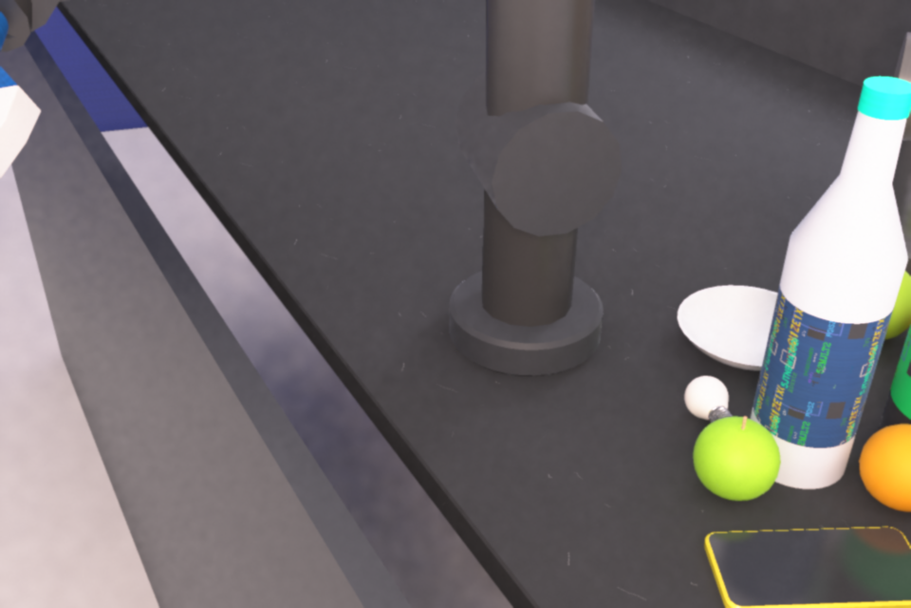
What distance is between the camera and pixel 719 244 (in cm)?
104.8

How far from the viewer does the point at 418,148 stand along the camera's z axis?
1.248m

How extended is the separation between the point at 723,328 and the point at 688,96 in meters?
0.594

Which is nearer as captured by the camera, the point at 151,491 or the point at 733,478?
the point at 733,478

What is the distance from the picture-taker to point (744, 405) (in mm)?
822

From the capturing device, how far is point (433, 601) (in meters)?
1.672

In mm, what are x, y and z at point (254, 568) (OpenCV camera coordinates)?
(-146, 193, 719)

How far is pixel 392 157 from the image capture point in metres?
1.226

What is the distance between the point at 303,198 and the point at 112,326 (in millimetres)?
263

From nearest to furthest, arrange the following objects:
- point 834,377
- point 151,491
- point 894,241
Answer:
point 894,241, point 834,377, point 151,491

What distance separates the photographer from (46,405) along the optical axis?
2104 mm

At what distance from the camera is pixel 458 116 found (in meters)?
0.831

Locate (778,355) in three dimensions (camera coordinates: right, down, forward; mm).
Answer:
(230, 37, 702)

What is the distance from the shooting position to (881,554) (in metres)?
0.674

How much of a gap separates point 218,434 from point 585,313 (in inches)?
13.41

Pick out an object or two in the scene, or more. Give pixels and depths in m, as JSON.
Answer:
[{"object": "bottle", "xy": [836, 300], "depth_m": 0.651}]

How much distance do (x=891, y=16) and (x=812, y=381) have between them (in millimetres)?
890

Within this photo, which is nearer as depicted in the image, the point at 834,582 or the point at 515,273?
the point at 834,582
